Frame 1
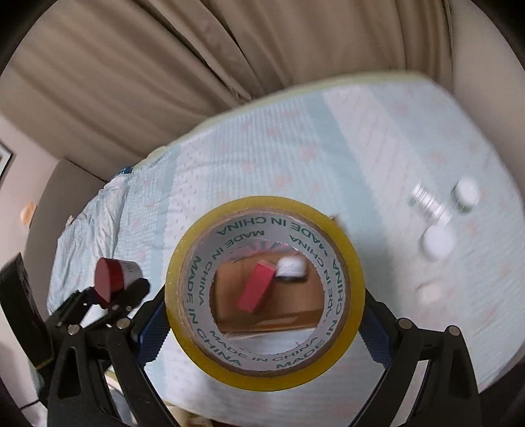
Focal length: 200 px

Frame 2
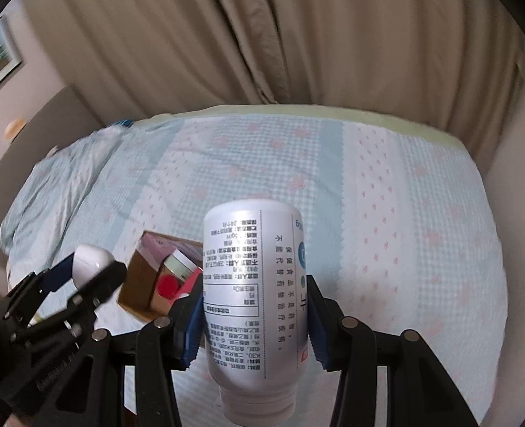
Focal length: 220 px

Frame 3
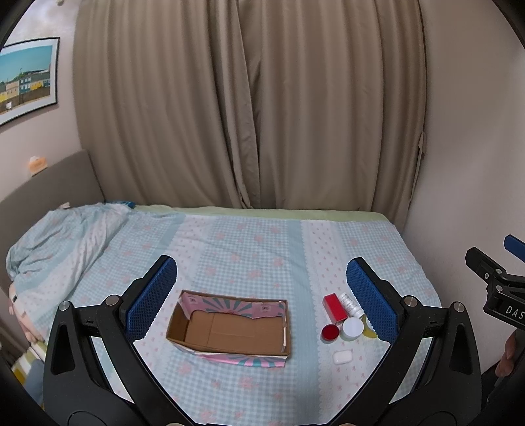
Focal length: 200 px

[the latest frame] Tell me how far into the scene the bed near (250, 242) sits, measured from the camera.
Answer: approx. 32.9in
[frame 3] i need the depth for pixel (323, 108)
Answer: approx. 31.8in
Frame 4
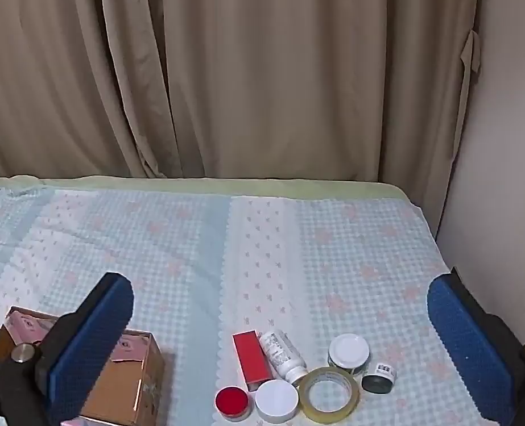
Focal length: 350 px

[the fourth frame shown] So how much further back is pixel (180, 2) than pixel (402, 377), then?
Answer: approx. 9.9in
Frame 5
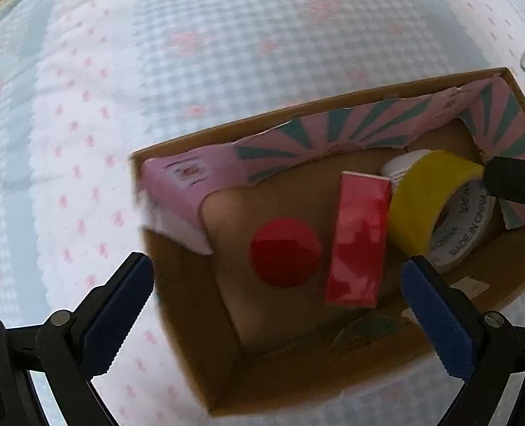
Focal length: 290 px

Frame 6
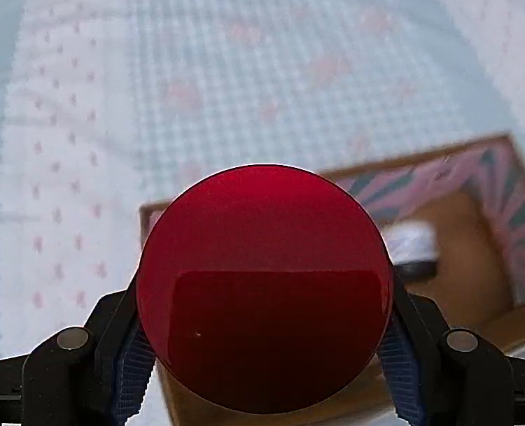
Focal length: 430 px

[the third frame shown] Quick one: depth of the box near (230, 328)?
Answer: approx. 20.0in
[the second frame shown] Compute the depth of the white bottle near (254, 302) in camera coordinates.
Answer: approx. 2.9in
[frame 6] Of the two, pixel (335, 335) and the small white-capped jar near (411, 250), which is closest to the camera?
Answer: pixel (335, 335)
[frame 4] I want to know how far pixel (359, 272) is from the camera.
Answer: approx. 28.5in
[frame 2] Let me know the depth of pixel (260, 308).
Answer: approx. 2.9in
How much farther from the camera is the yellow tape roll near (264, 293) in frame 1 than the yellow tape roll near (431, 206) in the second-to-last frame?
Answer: 7.2in
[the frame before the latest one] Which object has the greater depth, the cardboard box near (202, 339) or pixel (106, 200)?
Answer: pixel (106, 200)
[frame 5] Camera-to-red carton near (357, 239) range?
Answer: approx. 8.2in
